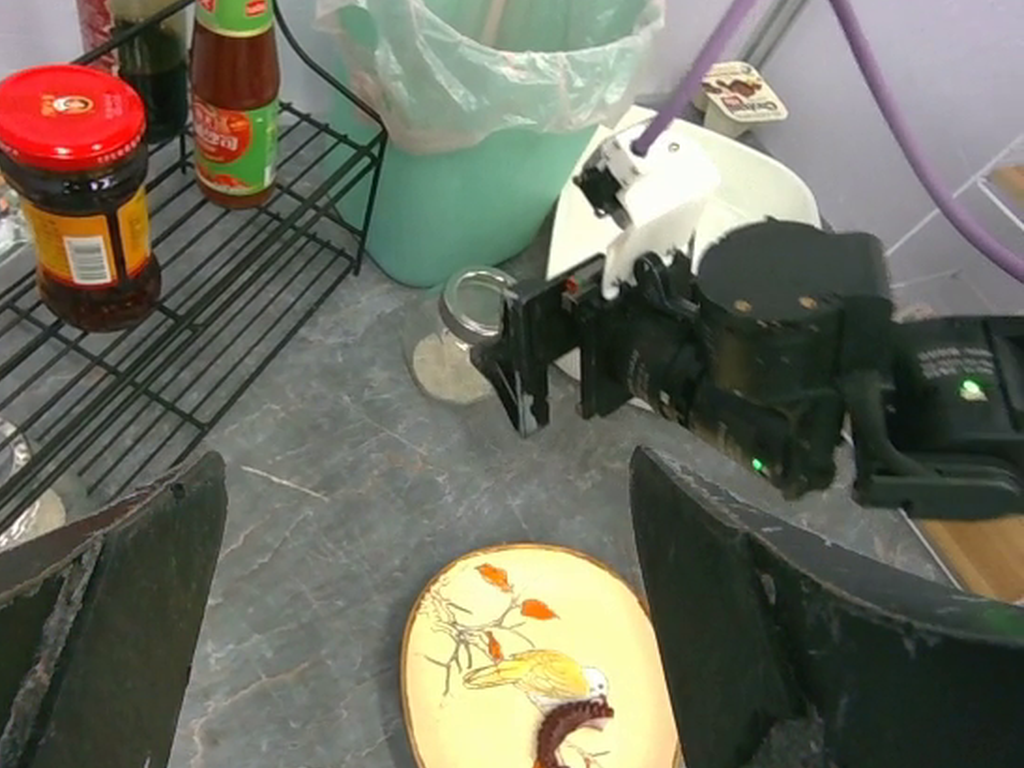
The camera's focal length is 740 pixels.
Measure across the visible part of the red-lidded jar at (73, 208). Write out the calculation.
Real size ≈ 14.0 cm
Endpoints: (60, 66), (86, 331)
Size in the image = sqrt((86 - 60)^2 + (331 - 66)^2) = 266 px
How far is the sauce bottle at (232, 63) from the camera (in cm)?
41.3
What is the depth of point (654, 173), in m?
0.334
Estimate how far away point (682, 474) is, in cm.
12.5
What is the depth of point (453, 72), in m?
0.467
